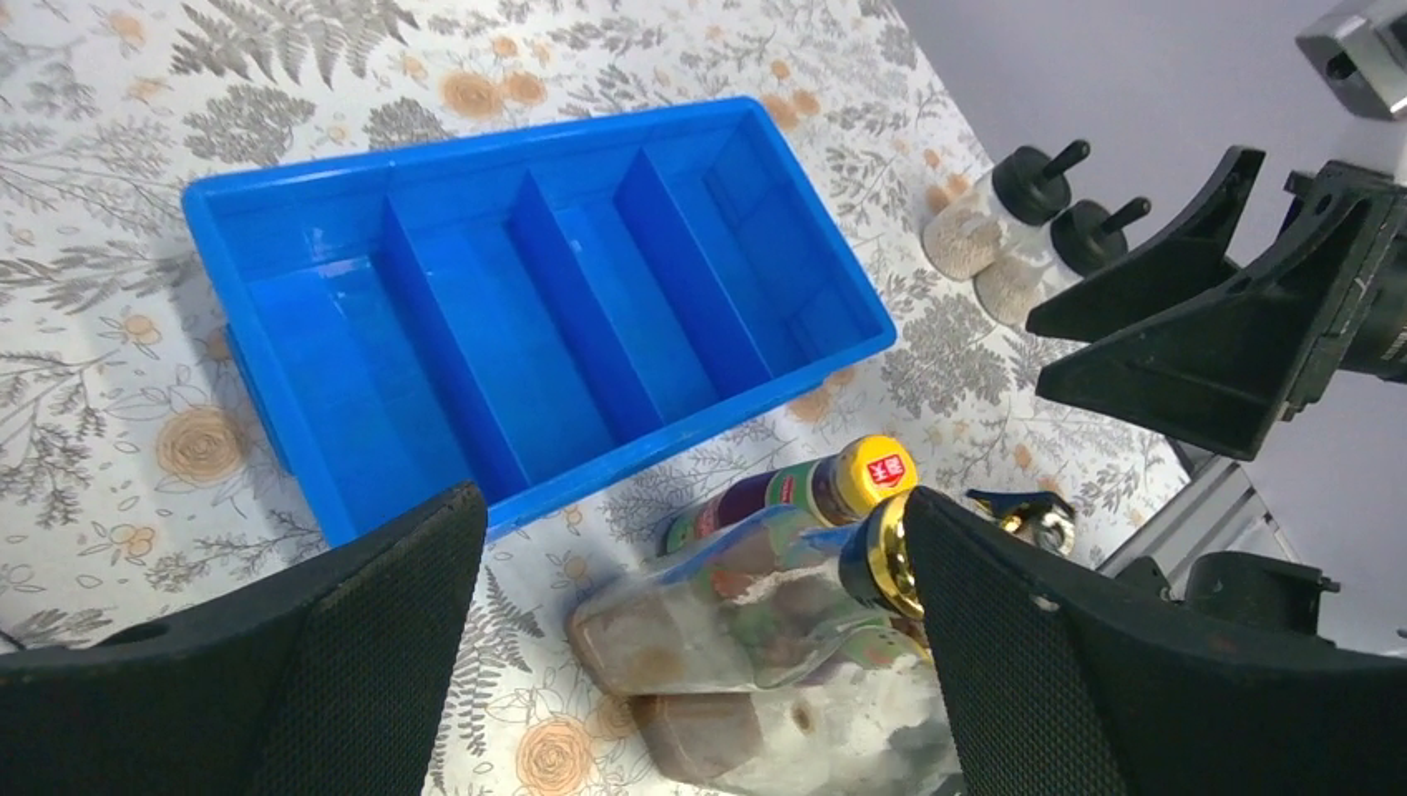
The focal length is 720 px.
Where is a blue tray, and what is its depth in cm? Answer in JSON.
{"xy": [530, 302], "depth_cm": 45.0}
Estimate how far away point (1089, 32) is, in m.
0.69
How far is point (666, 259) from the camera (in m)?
0.48
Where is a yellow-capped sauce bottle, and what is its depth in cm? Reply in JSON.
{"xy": [837, 485], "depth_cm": 28.5}
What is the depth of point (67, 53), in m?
0.39
